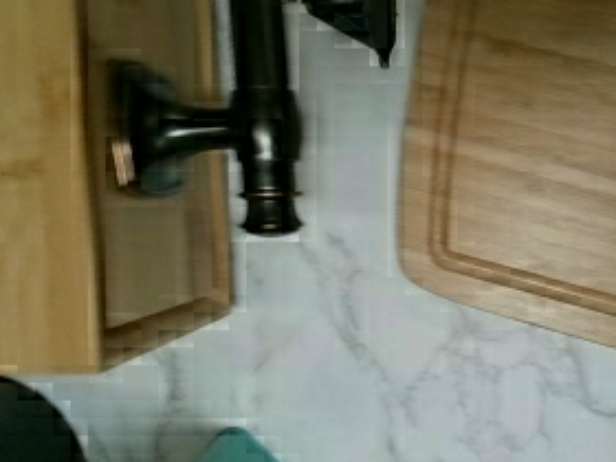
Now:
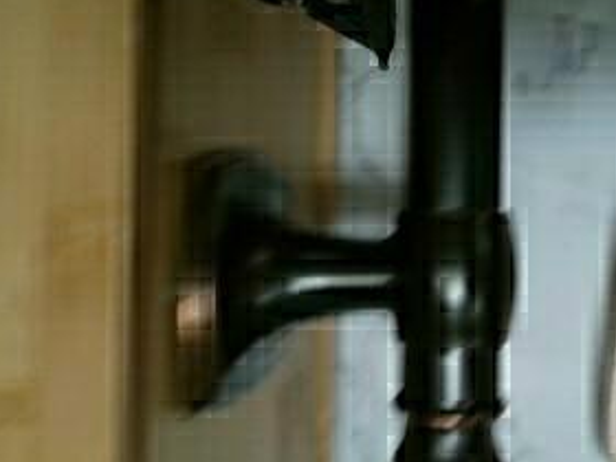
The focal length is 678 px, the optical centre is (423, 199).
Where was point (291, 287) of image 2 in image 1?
[171, 134]
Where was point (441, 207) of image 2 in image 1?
[252, 86]
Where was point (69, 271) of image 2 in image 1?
[52, 104]
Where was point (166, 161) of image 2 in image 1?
[98, 57]
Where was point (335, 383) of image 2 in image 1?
[226, 241]
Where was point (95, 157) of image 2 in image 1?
[63, 50]
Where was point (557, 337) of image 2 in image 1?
[369, 200]
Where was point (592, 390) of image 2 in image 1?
[392, 232]
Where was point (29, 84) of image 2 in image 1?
[30, 17]
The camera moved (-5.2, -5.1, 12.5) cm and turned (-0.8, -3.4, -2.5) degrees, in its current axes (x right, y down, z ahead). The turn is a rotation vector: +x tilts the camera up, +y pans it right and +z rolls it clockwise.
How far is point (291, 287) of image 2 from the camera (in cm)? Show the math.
Same point in image 1: (171, 134)
Lens distortion: small
Without the rotation = (171, 134) rotated by (0.8, 3.4, 2.5) degrees = (219, 116)
Disparity in y = 116 - 287 = -171 px
Pixels from centre = 116 - 199 = -83 px
Depth = (focal length · move down - pixels from centre · move ahead) / disparity = (678 · (-5.1) - (-83) · 12.5) / (-171) = (-3457.8 - (-1037.5)) / (-171) = -2420.3 / (-171) = 14.2 cm
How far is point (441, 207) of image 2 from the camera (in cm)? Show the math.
Same point in image 1: (252, 86)
Lens distortion: small
Without the rotation = (252, 86) rotated by (0.8, 3.4, 2.5) degrees = (299, 71)
Disparity in x = 299 - 441 = -142 px
Pixels from centre = 299 - 423 = -124 px
Depth = (focal length · move right - pixels from centre · move ahead) / disparity = (678 · (-5.2) - (-124) · 12.5) / (-142) = (-3525.6 - (-1550)) / (-142) = -1975.6 / (-142) = 13.9 cm
